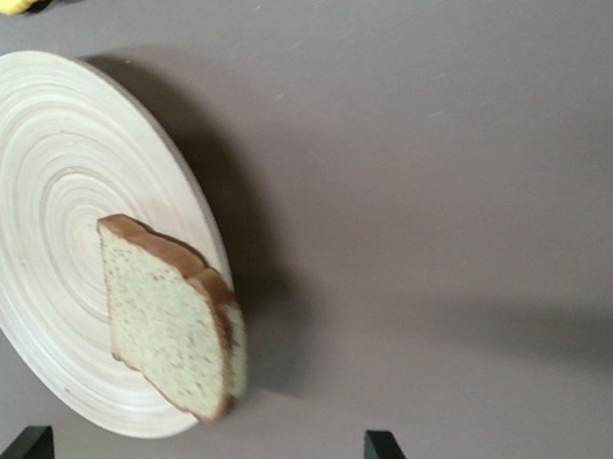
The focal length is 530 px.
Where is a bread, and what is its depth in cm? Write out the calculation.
Position in the image: (177, 322)
Edge pixels: (166, 237), (186, 410)
Apparent span = sqrt((186 - 166)^2 + (410 - 237)^2) = 174 px
True span: about 11.1 cm
Depth = focal length * true span / apparent span = 530 * 11.1 / 174 = 33.8 cm
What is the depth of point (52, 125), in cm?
36.8
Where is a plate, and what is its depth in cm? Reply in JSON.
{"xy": [56, 151], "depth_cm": 38.1}
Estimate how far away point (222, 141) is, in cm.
32.3
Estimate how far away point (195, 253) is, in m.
0.33
